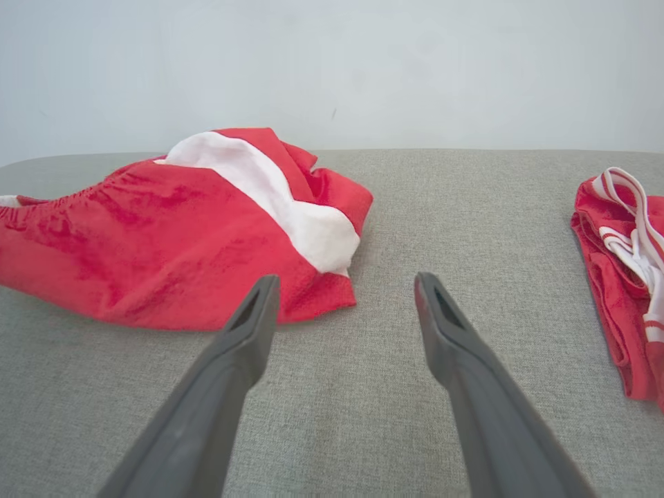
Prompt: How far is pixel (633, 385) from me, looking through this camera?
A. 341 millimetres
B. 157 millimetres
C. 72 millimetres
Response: B.

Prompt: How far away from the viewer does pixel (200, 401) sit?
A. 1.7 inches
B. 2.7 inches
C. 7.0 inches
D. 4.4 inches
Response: B.

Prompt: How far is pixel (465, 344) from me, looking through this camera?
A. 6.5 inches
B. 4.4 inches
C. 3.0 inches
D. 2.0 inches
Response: C.

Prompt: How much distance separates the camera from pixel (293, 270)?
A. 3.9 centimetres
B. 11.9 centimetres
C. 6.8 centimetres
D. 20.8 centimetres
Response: D.

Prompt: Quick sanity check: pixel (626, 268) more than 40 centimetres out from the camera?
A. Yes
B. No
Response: B.

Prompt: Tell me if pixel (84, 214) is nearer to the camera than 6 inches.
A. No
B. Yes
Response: A.

